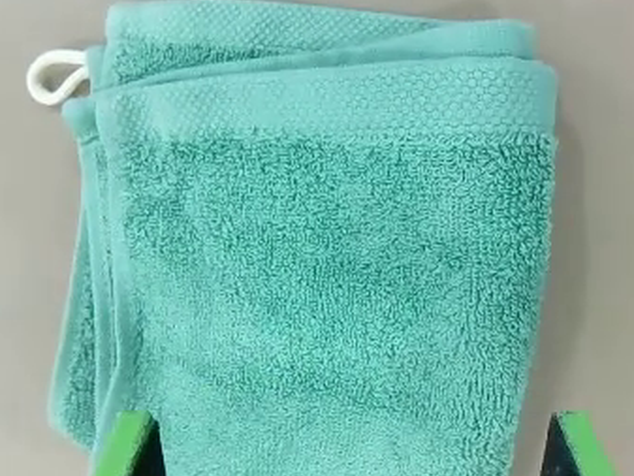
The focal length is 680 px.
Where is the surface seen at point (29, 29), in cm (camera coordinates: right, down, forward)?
(-12.2, -8.7, 26.0)

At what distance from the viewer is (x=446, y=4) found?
209 millimetres

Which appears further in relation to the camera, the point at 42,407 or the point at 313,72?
the point at 42,407

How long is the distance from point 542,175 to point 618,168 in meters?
0.045

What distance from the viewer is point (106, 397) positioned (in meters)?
0.237

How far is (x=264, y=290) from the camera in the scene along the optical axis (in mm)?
214

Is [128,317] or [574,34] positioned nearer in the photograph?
[574,34]

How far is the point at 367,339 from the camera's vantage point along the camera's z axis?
0.202 metres

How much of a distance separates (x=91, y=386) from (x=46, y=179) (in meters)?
0.086

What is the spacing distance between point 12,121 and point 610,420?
0.854ft

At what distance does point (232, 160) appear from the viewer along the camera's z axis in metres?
0.214

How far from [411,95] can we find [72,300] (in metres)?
0.156

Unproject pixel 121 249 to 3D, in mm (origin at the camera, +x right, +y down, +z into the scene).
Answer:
(-70, 4, 237)

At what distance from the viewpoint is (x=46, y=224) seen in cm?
26.8

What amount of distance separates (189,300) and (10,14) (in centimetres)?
15.2

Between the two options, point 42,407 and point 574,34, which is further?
point 42,407

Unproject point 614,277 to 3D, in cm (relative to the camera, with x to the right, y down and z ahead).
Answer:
(9.5, 1.3, 20.3)

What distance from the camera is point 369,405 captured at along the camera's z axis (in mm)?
203

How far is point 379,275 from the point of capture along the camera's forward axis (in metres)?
0.197

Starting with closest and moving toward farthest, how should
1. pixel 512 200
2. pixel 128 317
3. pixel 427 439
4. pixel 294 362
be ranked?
1. pixel 512 200
2. pixel 427 439
3. pixel 294 362
4. pixel 128 317

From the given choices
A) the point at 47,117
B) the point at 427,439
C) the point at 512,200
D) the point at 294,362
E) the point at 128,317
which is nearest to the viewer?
the point at 512,200

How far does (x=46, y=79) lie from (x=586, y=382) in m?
0.235

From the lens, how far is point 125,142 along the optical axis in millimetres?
229
